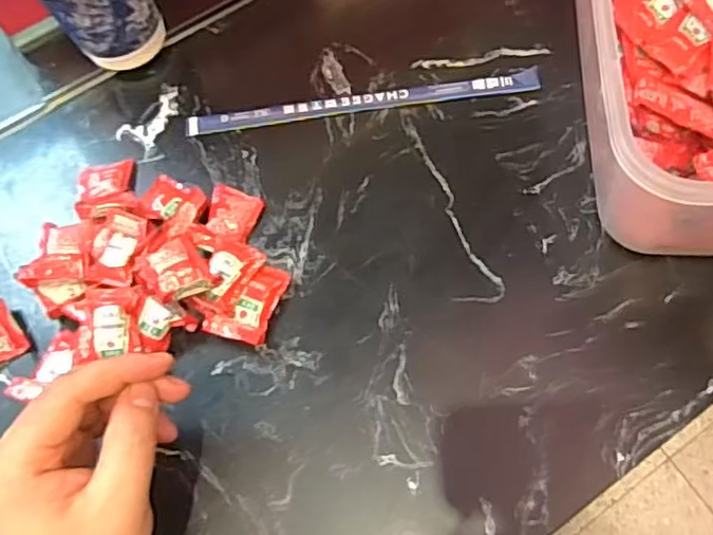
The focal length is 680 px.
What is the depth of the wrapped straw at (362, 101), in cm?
52.0
